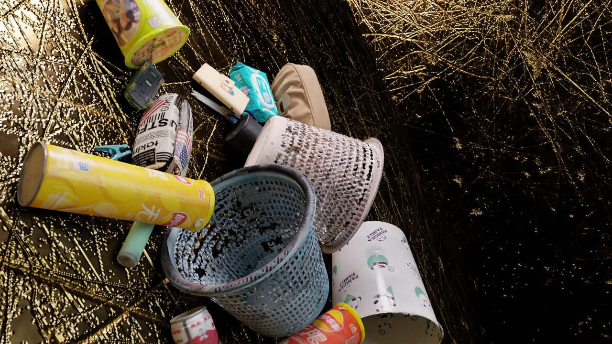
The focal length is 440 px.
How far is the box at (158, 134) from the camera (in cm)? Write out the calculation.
Edge pixels: (169, 93), (169, 173)
Real span parallel to the image plane: about 12.0 cm
Span in the image = 173 - 93 = 80 px
Depth = focal length * real span / span in the image = 440 * 12.0 / 80 = 66.0 cm
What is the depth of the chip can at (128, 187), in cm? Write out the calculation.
Edge pixels: (21, 172), (215, 200)
Real span parallel to the image plane: about 23.5 cm
Span in the image = sqrt((215 - 21)^2 + (200 - 172)^2) = 196 px
Depth = focal length * real span / span in the image = 440 * 23.5 / 196 = 52.8 cm
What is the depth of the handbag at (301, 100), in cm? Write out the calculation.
Edge pixels: (285, 64), (330, 129)
Real span parallel to the image plane: about 18.7 cm
Span in the image = sqrt((330 - 285)^2 + (129 - 64)^2) = 79 px
Depth = focal length * real span / span in the image = 440 * 18.7 / 79 = 104.2 cm
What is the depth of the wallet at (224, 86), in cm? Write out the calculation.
Edge pixels: (199, 68), (245, 107)
Real span parallel to the image plane: about 12.1 cm
Span in the image = sqrt((245 - 199)^2 + (107 - 68)^2) = 60 px
Depth = focal length * real span / span in the image = 440 * 12.1 / 60 = 88.7 cm
